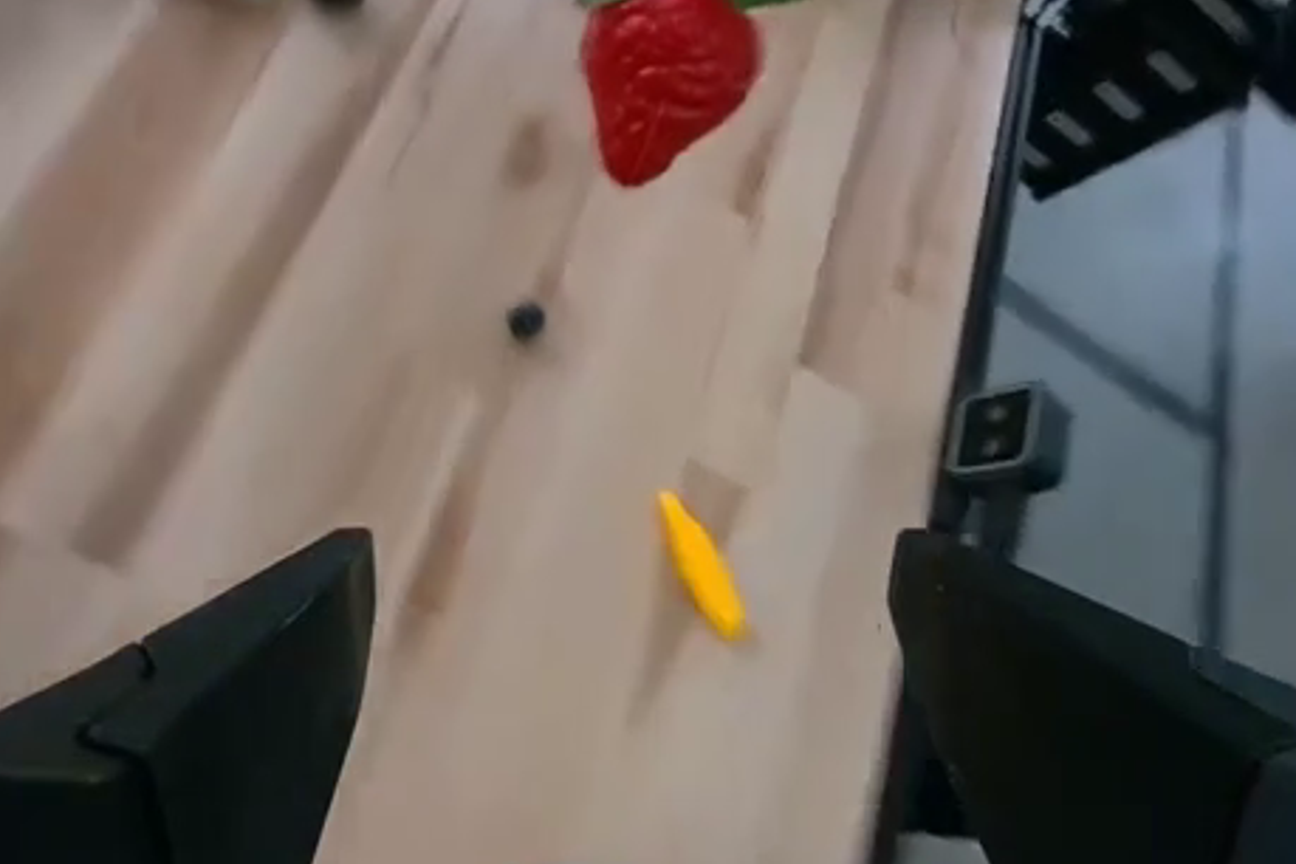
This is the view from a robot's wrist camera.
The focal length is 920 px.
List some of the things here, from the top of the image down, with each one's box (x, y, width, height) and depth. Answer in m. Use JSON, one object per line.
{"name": "small black ball", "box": [505, 302, 43, 42], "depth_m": 0.382}
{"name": "small black camera", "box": [946, 381, 124, 113], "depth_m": 0.437}
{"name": "yellow toy banana", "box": [658, 491, 90, 150], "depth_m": 0.388}

